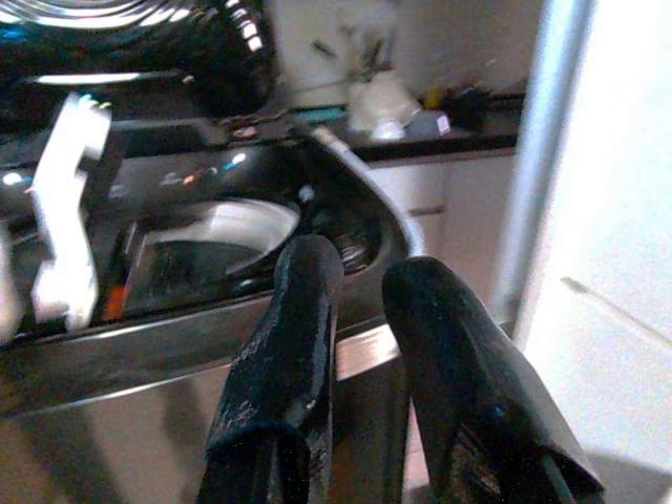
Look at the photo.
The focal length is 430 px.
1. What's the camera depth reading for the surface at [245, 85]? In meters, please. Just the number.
0.578
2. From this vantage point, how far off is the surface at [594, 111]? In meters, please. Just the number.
0.248
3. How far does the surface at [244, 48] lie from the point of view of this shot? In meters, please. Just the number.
0.546
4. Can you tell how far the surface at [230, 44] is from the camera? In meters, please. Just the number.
0.540
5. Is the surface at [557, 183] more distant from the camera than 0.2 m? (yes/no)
yes
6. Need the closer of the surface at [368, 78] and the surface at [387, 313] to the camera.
surface at [387, 313]
